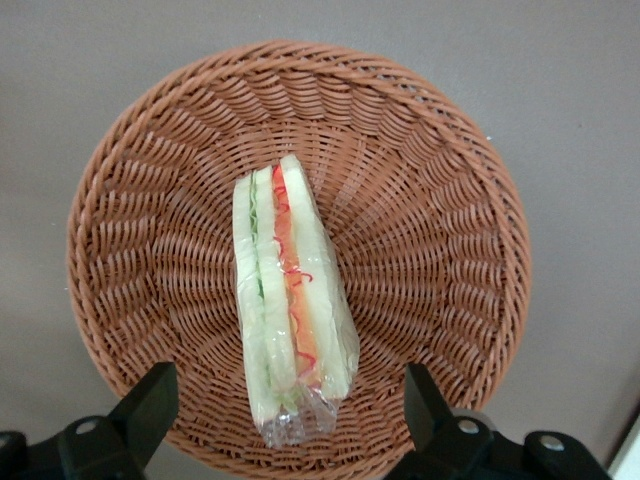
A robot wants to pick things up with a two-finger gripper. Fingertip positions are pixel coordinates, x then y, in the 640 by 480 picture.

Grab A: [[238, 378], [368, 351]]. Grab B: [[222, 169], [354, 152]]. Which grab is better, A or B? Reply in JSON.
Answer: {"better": "A", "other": "slips"}

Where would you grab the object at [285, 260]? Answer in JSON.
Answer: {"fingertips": [[212, 347], [380, 384]]}

